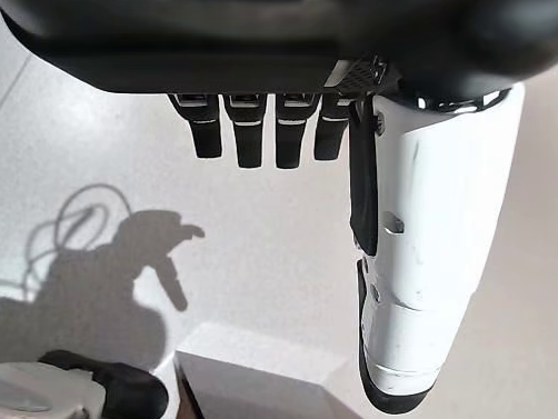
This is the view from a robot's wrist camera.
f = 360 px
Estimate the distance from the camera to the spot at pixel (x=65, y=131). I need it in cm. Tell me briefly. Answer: Around 56.0 centimeters.
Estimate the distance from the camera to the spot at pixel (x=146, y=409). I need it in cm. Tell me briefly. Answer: Around 50.9 centimeters.
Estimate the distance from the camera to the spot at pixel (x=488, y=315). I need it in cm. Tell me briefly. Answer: Around 86.5 centimeters.
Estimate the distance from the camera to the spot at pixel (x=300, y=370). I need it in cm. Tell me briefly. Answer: Around 64.0 centimeters.
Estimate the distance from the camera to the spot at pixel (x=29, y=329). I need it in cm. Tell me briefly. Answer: Around 49.8 centimeters.
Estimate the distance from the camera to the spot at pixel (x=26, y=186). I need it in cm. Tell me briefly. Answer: Around 52.5 centimeters.
